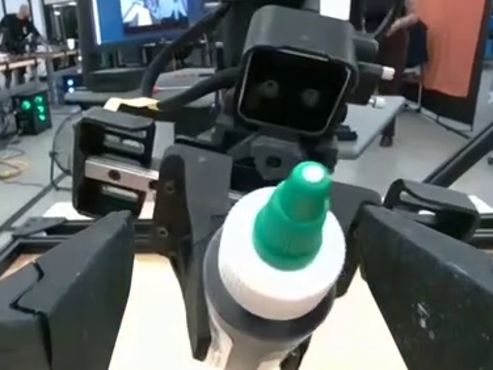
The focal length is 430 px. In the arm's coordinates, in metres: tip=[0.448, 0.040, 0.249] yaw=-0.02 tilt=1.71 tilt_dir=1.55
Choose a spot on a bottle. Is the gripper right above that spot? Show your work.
Bottle: pixel (281, 259)
Going straight down, the gripper lands at: (243, 218)
Error right in the picture ≈ 0.007 m
Error up in the picture ≈ -0.014 m
Picture right, in the arm's axes = (cos(yaw), sin(yaw)) = (cos(-0.02), sin(-0.02)) = (1.000, -0.020)
Picture up, in the arm's axes = (-sin(yaw), cos(yaw)) = (0.020, 1.000)
Move = error right × picture right + error up × picture up = 0.007 × (1.000, -0.020) + (-0.014) × (0.020, 1.000) = (0.007, -0.014) m
Target = tip + move = (0.448, 0.040) + (0.007, -0.014) = (0.455, 0.026) m
Length of the move = √(0.007² + (-0.014)²) = 0.016 m
Lined up (within 0.02 m)? 0.016 < 0.02, so yes
